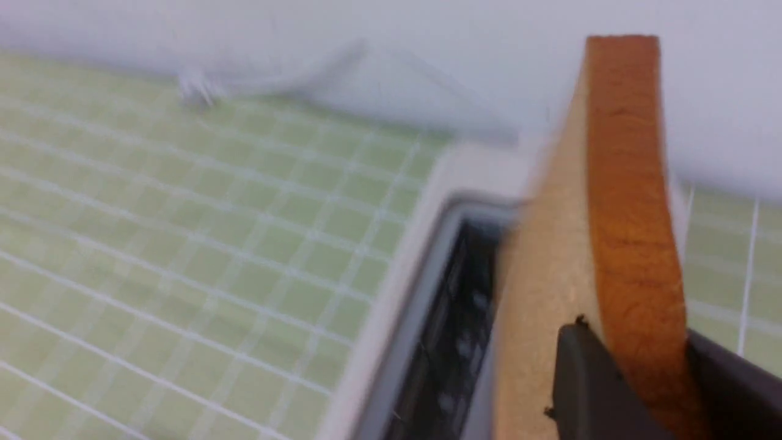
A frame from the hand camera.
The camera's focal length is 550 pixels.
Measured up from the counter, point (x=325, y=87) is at four centimetres.
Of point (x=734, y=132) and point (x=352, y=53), point (x=734, y=132) is lower.
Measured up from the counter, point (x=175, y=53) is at five centimetres.
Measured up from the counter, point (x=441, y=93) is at six centimetres.
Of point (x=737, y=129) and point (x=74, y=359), point (x=74, y=359) is lower.
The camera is forty centimetres above the counter.
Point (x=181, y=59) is five centimetres above the counter.
